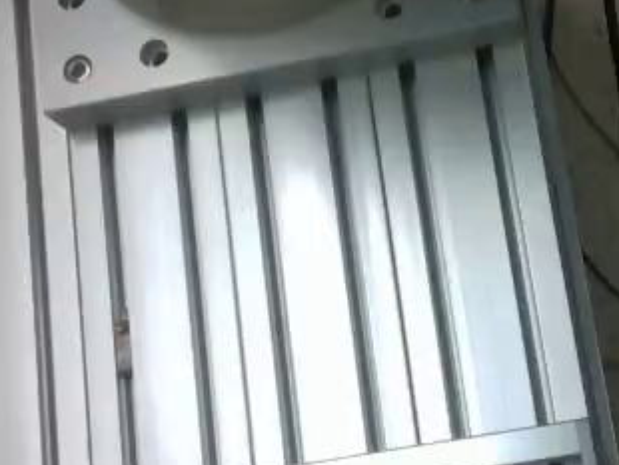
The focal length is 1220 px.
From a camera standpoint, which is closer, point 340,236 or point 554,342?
point 554,342

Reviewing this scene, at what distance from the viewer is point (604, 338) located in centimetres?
118.4

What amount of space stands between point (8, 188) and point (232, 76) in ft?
0.34

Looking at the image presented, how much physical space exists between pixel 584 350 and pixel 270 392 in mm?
114

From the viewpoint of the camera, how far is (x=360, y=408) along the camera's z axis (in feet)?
1.42

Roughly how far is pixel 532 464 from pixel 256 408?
0.333 ft

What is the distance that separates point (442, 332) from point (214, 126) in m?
0.12

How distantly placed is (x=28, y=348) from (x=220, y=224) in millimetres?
86

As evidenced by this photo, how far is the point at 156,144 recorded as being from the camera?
481mm

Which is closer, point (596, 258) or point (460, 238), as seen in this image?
point (460, 238)

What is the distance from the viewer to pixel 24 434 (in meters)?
0.47

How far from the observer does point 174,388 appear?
17.89 inches

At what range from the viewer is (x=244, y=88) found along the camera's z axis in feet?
1.54

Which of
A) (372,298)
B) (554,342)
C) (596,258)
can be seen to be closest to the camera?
(554,342)

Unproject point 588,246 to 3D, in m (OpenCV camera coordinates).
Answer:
(0.281, 0.014, 1.211)

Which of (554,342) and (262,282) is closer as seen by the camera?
(554,342)

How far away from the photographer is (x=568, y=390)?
1.355ft

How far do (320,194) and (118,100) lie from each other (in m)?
0.08

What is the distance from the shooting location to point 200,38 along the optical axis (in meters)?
0.46

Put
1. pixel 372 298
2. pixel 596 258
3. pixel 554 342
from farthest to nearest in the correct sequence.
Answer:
pixel 596 258, pixel 372 298, pixel 554 342

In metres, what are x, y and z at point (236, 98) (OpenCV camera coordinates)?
(-0.028, -0.051, 0.474)

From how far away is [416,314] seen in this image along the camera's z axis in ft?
1.44

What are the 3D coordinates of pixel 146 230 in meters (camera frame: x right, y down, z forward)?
(-0.062, -0.001, 0.474)
